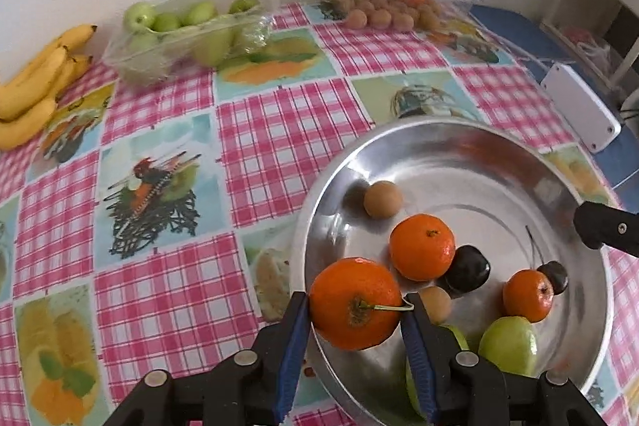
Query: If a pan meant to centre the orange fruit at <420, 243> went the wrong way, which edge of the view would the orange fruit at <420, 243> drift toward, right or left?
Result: right
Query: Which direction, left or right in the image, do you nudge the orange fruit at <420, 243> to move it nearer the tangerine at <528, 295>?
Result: right
